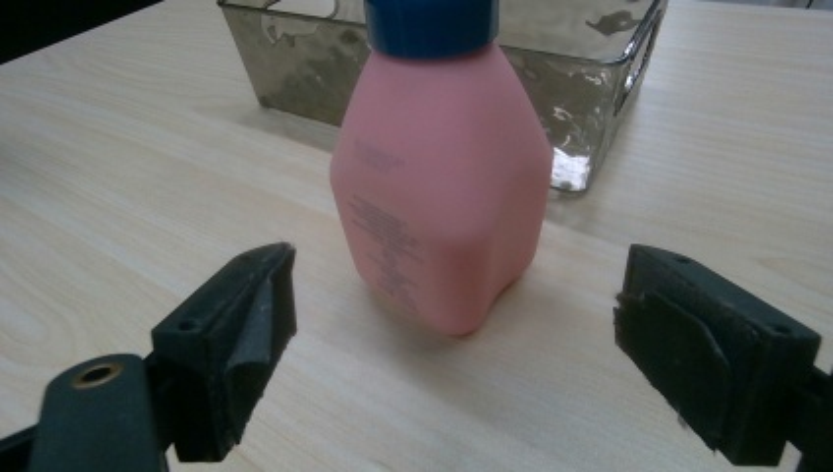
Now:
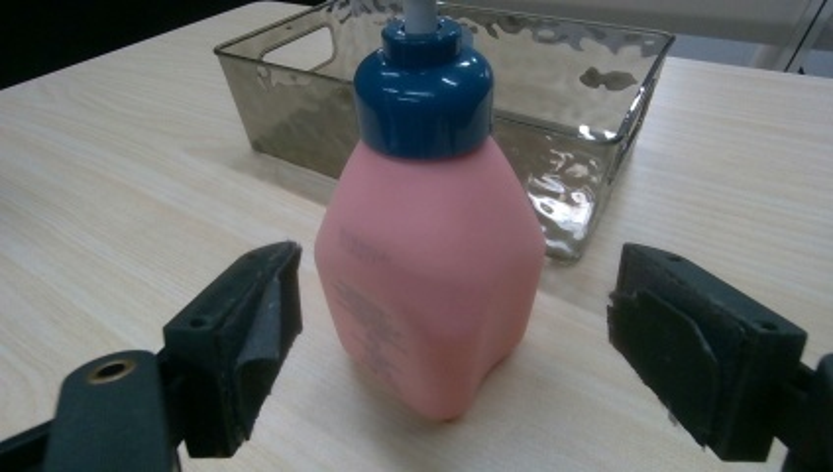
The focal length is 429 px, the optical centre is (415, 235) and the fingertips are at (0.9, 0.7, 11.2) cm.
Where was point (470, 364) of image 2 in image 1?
[484, 272]
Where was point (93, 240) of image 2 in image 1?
[112, 195]
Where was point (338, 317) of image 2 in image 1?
[354, 240]
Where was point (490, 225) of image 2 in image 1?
[498, 128]
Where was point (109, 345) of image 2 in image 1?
[136, 285]
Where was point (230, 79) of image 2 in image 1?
[236, 32]
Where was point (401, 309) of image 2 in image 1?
[416, 215]
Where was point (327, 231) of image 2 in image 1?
[342, 145]
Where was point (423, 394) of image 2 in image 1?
[438, 306]
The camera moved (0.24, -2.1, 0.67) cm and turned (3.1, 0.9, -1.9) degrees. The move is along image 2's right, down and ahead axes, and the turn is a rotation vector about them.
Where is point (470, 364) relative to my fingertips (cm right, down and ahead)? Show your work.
Same point in image 1: (484, 272)
Lens distortion: small
With the camera's turn undone = (484, 272) rotated by (-3.1, -0.9, 1.9) degrees = (476, 298)
Parallax in y = 298 - 364 = -66 px
Pixels from centre = 298 - 235 = 63 px
Depth = (focal length * move down - pixels from centre * move ahead) / parallax = (429 * (-2.1) - 63 * 0.67) / (-66) = (-900.9 - 42.21) / (-66) = -943.11 / (-66) = 14.3 cm
Right of the camera = (x - centre x) * depth / focal length = (470 - 415) * 14.3 / 429 = 1.8 cm
Down from the camera = (y - centre y) * depth / focal length = (364 - 235) * 14.3 / 429 = 4.3 cm
Offset = (right, down, depth) - fingertips = (1.8, 4.3, 14.3) - (0.9, 0.7, 11.2) = (0.9, 3.6, 3.1) cm
Would closing now pinch that exact spot? no
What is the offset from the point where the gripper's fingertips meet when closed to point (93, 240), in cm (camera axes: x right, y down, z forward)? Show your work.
Same point in image 1: (112, 195)
Lens distortion: small
With the camera's turn undone = (112, 195) rotated by (-3.1, -0.9, 1.9) degrees = (104, 208)
Parallax in y = 208 - 240 = -32 px
Pixels from centre = 208 - 235 = -27 px
Depth = (focal length * move down - pixels from centre * move ahead) / parallax = (429 * (-2.1) - (-27) * 0.67) / (-32) = (-900.9 - (-18.09)) / (-32) = -882.81 / (-32) = 27.6 cm
Right of the camera ≈ -21.0 cm
Down from the camera ≈ 0.3 cm
Offset = (right, down, depth) - fingertips = (-21.0, 0.3, 27.6) - (0.9, 0.7, 11.2) = (-21.9, -0.4, 16.4) cm
Would closing now pinch that exact spot? no
